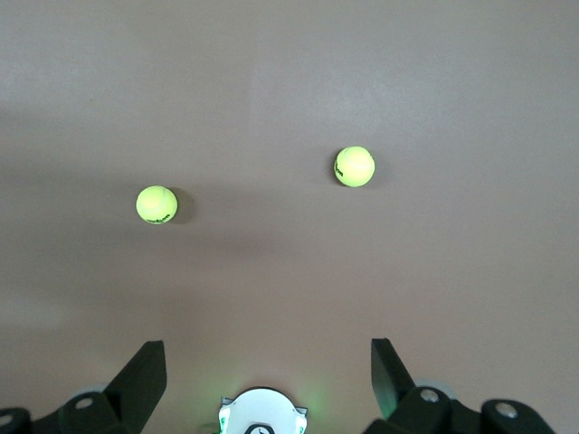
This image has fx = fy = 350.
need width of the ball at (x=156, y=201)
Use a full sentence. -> The real width of the ball at (x=156, y=201) is roughly 6.7 cm.
